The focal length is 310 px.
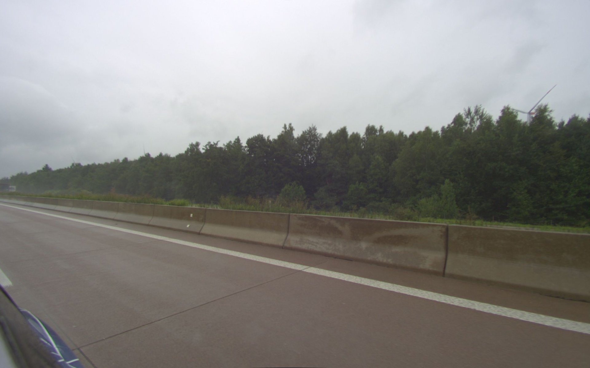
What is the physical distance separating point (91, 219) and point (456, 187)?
48322 millimetres

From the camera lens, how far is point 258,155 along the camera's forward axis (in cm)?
7415

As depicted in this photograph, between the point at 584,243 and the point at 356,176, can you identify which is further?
the point at 356,176

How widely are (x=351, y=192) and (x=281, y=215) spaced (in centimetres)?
5671

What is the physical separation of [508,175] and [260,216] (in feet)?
154

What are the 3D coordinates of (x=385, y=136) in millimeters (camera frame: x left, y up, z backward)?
(-22834, 10835, -73696)

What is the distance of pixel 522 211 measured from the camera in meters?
40.7

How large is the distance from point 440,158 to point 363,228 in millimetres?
51239

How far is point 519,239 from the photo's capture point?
14.6 feet

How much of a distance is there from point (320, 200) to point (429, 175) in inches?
821

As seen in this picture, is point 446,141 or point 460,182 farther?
point 446,141

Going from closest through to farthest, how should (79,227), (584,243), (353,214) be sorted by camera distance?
(584,243)
(353,214)
(79,227)

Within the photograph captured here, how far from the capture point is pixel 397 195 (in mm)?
62654

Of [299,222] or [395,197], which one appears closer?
[299,222]

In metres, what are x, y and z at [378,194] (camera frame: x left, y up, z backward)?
(-19.71, -2.59, -68.76)

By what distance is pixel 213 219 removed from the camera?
9294 mm

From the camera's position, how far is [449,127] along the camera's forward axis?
205 ft

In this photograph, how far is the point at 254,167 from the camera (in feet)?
245

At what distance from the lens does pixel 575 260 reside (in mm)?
4021

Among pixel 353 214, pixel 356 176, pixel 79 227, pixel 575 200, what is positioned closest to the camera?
pixel 353 214

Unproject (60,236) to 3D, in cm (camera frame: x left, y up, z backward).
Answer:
(724, -165, -963)

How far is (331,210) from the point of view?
6.77m

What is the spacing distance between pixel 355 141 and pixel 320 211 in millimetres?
70462
